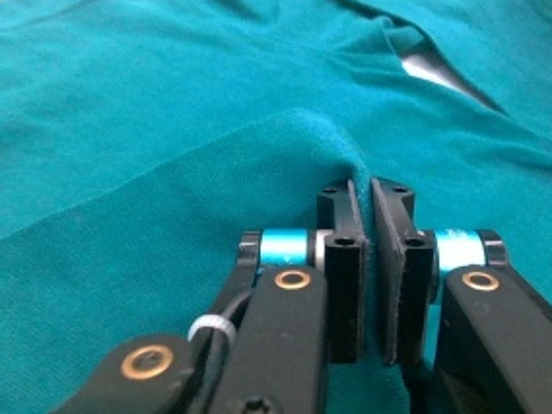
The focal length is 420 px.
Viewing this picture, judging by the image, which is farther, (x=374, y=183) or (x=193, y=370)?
(x=374, y=183)

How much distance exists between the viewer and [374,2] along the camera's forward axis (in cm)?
23.7

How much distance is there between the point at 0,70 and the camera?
0.199 metres

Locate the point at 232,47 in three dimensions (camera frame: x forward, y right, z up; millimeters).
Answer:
(219, -22, 81)

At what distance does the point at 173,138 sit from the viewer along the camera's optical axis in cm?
18.5

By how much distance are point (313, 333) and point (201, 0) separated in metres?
0.226

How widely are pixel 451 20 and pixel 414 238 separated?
0.665 ft

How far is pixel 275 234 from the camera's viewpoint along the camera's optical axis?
3.77 inches

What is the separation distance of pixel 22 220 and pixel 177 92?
0.083 metres

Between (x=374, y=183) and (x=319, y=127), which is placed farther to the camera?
(x=319, y=127)

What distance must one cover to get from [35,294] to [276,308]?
11.2 centimetres

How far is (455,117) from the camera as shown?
194 mm

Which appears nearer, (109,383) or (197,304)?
(109,383)

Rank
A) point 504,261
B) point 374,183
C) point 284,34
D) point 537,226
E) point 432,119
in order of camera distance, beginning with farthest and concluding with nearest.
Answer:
point 284,34, point 432,119, point 537,226, point 374,183, point 504,261

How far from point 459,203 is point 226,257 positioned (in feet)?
0.322

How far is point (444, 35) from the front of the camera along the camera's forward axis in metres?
0.224

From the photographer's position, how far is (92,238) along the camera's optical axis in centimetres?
15.6

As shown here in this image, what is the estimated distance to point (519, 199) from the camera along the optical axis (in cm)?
17.1

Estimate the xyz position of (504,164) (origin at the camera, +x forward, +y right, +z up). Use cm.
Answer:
(18.1, 10.4, 2.0)

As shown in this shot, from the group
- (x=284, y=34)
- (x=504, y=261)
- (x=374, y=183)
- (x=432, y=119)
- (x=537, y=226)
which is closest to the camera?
(x=504, y=261)

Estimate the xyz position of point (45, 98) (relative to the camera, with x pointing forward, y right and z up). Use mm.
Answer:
(193, -98, 47)

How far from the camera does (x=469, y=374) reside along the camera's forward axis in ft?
0.214

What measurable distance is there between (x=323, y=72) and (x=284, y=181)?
89 mm
